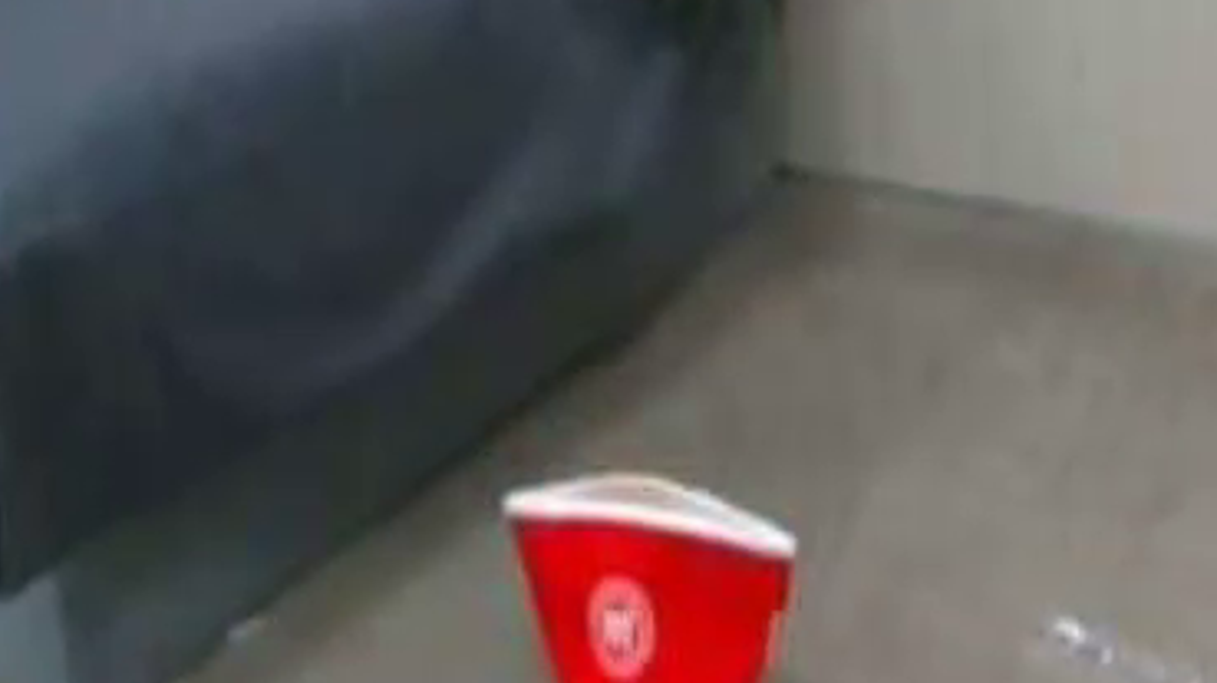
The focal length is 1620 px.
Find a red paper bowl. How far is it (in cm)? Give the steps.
Position in the image: (654, 582)
Endpoints: (547, 657), (788, 588)
Span in pixels = √((788 − 547)² + (657 − 588)²) = 251 px
Physical span ≈ 12.5 cm
Distance from the camera = focal length × physical span / span in pixels = 1620 × 12.5 / 251 = 80.7 cm
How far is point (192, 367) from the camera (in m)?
0.853
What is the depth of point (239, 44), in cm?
88.3
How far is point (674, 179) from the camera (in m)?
1.191
